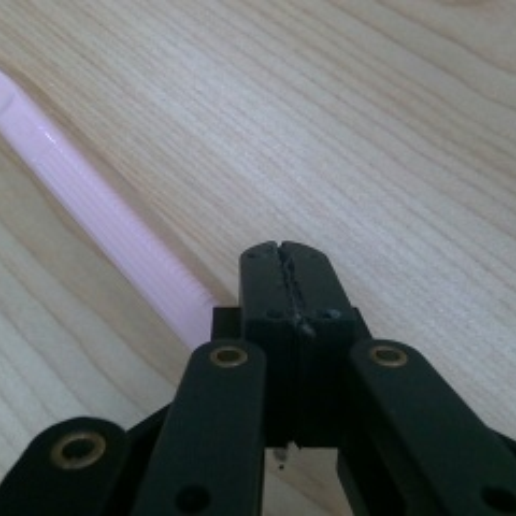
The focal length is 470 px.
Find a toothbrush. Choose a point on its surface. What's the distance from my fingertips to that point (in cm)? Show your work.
Where the fingertips would meet: pixel (279, 284), depth ≈ 11.2 cm
Toothbrush: pixel (177, 295), depth ≈ 11.6 cm
Ahead = object depth - fingertip depth = 11.6 - 11.2 = 0.4 cm
Right of the fingertips ≈ -2.5 cm
Down from the fingertips ≈ 0.3 cm
Straight-line distance = √(ahead² + right² + down²) = √(0.4² + (-2.5)² + 0.3²) = 2.5 cm
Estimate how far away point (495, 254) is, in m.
0.109
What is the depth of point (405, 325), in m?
0.109
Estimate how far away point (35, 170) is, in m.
0.128
